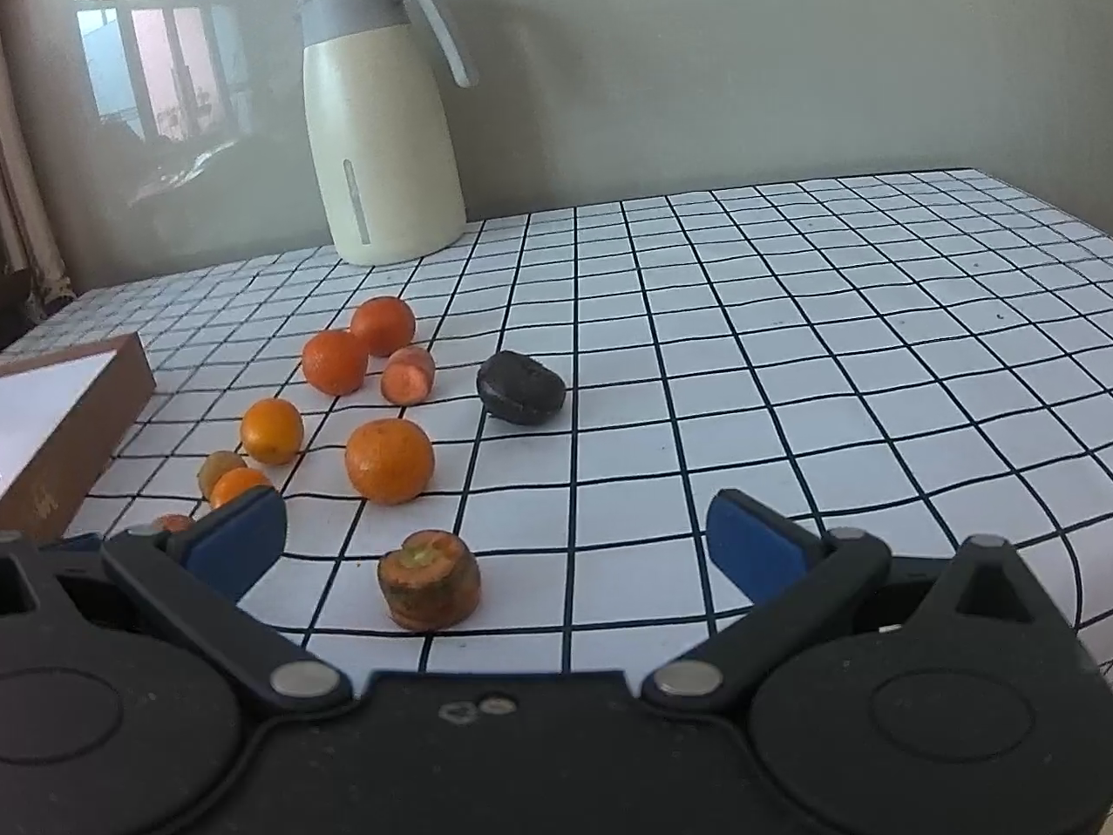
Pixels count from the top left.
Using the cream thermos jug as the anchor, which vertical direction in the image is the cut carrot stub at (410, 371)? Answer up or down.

down

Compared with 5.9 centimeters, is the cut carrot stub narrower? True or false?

true

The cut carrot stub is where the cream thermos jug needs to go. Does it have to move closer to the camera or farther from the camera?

closer

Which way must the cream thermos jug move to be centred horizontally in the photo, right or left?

right

